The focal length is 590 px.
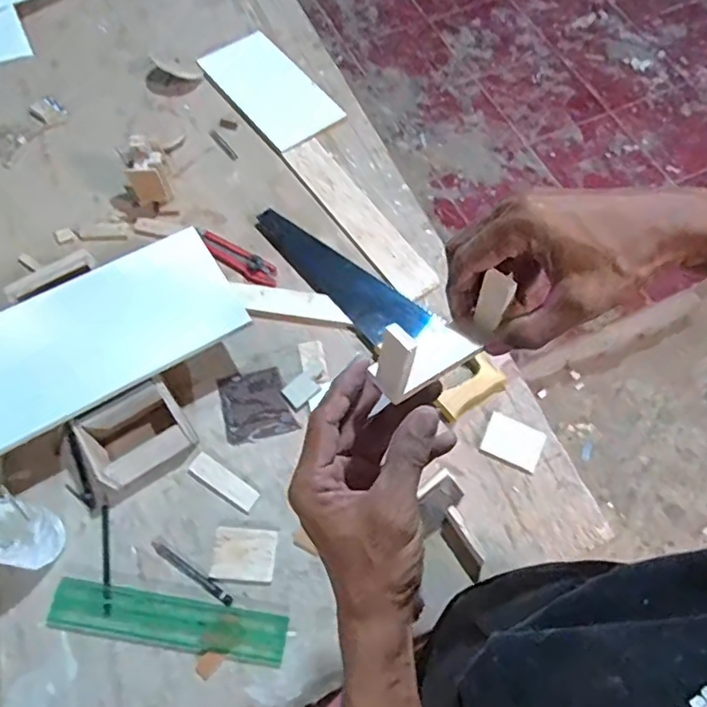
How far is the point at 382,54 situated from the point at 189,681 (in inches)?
75.45

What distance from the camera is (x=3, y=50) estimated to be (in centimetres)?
100.7

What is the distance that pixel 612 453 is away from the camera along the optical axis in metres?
1.449

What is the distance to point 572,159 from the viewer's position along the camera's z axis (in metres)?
1.708

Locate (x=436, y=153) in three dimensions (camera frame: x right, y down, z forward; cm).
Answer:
(24.4, -59.1, 173.1)

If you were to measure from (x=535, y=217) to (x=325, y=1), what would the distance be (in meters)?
2.097

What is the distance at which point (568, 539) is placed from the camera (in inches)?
27.40

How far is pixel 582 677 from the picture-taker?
30.6cm

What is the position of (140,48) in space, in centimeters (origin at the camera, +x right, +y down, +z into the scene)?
(-37.7, -54.1, 103.8)

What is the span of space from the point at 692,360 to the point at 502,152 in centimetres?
78.9

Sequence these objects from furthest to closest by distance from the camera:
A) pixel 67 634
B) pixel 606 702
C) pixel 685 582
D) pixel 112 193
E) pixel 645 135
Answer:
pixel 645 135 → pixel 112 193 → pixel 67 634 → pixel 685 582 → pixel 606 702

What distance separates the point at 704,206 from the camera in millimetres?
319

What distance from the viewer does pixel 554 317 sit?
0.328 m

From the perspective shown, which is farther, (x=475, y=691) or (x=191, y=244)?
(x=191, y=244)

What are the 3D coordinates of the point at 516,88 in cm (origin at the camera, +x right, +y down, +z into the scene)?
(51.6, -83.6, 184.9)

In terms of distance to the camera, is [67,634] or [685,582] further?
[67,634]

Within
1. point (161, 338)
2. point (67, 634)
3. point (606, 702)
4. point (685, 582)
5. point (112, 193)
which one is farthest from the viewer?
point (112, 193)

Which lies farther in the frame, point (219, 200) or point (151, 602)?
point (219, 200)

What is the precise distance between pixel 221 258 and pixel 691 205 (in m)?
0.628

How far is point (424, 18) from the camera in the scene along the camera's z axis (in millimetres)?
2024

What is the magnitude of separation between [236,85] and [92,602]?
81.2 cm

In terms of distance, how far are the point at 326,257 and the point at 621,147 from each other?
132.3 centimetres

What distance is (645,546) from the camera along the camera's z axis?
4.561 ft
